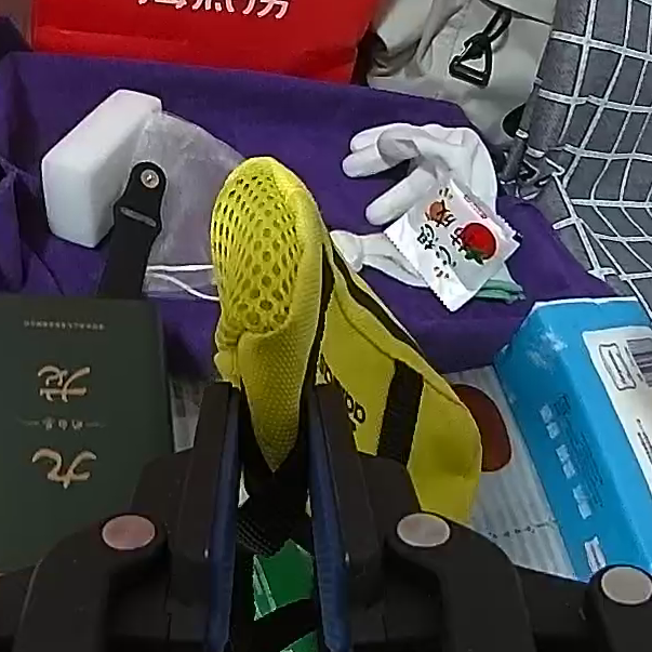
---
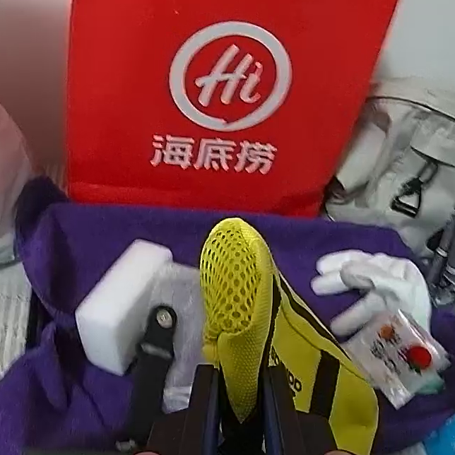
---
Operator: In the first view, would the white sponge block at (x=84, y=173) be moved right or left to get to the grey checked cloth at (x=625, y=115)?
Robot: Right.
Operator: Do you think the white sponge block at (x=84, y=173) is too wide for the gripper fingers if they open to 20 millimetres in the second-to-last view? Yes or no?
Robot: Yes.
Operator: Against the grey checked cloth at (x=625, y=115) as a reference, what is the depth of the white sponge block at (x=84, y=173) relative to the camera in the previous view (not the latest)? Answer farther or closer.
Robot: Closer.
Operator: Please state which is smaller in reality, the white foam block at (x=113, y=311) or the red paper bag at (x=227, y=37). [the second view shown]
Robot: The white foam block.
